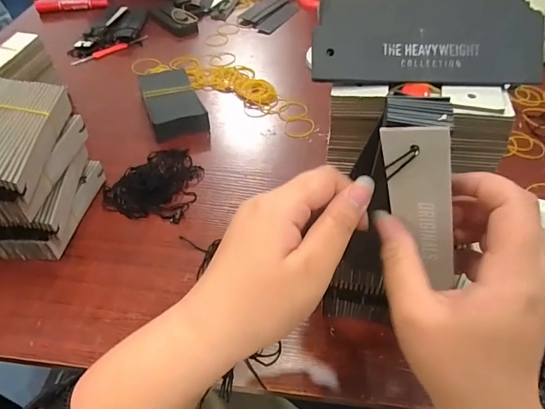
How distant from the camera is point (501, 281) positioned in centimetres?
18.4

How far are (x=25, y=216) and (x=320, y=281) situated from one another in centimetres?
32.1

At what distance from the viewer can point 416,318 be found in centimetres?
20.1

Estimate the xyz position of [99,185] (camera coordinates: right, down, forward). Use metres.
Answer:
(-0.217, -0.023, 0.518)

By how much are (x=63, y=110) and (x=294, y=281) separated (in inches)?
13.64

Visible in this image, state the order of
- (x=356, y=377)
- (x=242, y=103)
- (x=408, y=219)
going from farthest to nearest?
1. (x=242, y=103)
2. (x=356, y=377)
3. (x=408, y=219)

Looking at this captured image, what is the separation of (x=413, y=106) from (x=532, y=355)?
0.13 meters

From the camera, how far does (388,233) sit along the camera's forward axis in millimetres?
223

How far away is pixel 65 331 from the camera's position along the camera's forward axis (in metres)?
0.41

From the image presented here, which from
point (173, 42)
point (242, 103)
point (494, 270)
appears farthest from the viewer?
point (173, 42)

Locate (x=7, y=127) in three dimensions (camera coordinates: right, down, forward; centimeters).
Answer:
(-24.5, -7.2, 38.5)

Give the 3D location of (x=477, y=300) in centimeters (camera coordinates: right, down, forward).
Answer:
(9.6, 4.5, 18.9)

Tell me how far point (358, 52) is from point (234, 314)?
16.0cm

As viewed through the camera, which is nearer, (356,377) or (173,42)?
(356,377)

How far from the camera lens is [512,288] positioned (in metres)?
0.18

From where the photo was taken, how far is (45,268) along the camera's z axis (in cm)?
44.8

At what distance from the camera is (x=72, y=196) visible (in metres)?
0.46

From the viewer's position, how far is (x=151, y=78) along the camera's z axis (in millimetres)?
643

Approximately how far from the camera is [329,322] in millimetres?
401

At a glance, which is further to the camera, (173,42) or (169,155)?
(173,42)

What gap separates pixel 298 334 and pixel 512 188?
0.26m

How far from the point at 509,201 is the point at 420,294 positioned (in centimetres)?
6.1

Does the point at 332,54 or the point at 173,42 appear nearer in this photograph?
the point at 332,54
